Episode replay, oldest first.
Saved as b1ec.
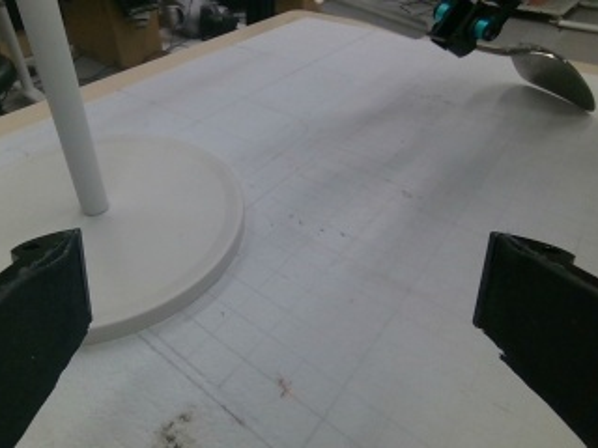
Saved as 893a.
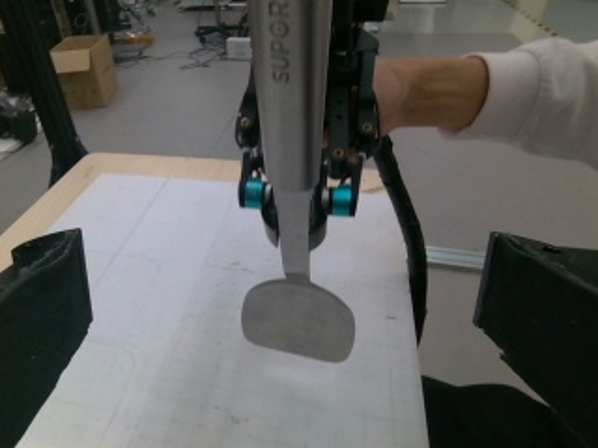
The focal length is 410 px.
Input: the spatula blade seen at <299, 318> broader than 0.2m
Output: No
